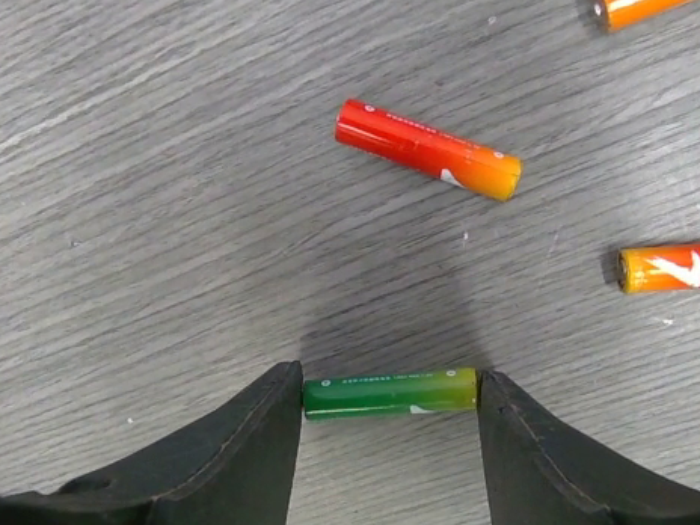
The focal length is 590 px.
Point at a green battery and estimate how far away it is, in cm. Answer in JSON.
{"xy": [448, 389], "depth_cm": 14.6}
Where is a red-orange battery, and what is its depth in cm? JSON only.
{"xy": [418, 147], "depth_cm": 13.1}
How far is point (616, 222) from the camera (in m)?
0.139
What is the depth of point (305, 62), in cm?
13.9
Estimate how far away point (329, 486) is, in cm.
16.3
